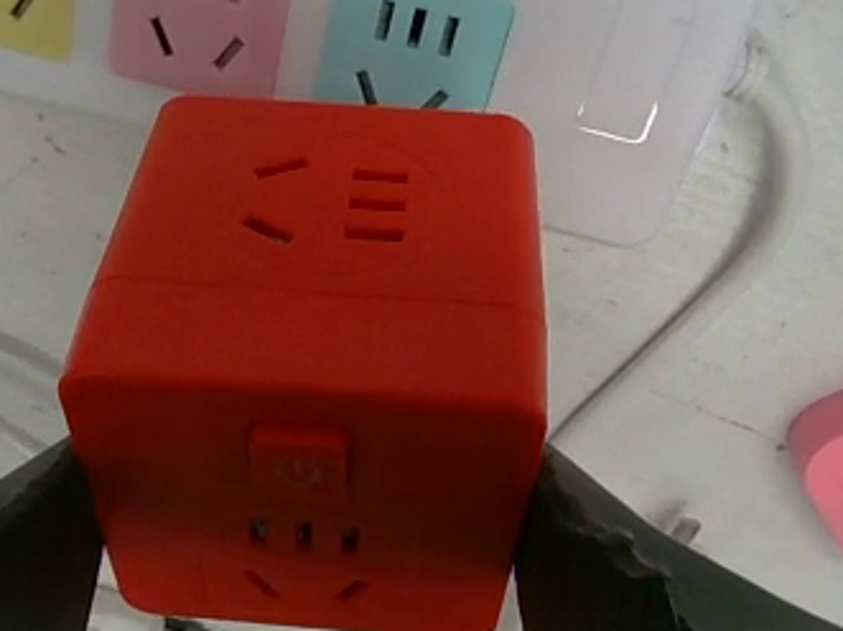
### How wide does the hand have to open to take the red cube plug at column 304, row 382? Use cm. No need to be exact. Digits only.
6

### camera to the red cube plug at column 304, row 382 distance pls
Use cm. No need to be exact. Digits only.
12

